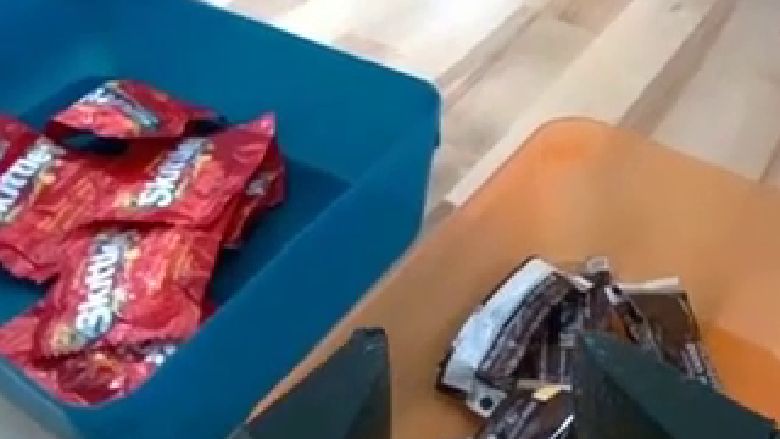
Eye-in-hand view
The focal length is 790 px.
Measured sideways from the fingers, the position of the blue bin @ (332,108) is 47 millimeters to the left.
To be level with the blue bin @ (332,108), the gripper must still advance 260 millimeters.
